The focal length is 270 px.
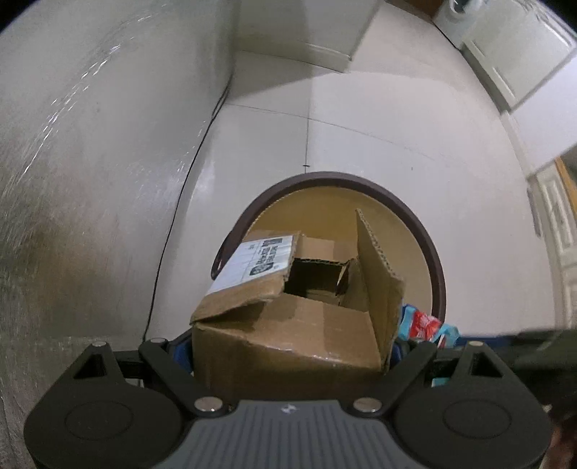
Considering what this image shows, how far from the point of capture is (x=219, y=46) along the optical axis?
40.5cm

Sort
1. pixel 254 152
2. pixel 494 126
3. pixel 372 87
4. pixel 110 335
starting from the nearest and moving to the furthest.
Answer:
1. pixel 110 335
2. pixel 254 152
3. pixel 372 87
4. pixel 494 126

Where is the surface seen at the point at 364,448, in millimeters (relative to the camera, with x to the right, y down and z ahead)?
(16, 39, 45)

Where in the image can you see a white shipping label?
(252, 262)

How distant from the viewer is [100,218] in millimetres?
213

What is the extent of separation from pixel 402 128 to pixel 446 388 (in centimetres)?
85.1

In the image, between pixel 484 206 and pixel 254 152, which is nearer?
pixel 254 152

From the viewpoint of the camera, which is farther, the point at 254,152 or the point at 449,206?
the point at 449,206

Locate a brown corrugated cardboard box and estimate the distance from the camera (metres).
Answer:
(289,325), 0.109 metres

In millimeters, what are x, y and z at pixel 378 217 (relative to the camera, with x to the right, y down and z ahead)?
(105, -54, 303)

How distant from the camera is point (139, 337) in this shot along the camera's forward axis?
14.34 inches

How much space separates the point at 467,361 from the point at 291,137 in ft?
2.031

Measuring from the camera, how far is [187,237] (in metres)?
0.477

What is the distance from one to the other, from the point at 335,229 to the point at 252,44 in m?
0.749

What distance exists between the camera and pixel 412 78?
85.5 centimetres

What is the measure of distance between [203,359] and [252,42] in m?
0.914

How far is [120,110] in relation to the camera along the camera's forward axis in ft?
0.617

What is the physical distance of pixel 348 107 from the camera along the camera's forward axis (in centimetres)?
67.7

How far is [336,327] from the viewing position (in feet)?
0.373
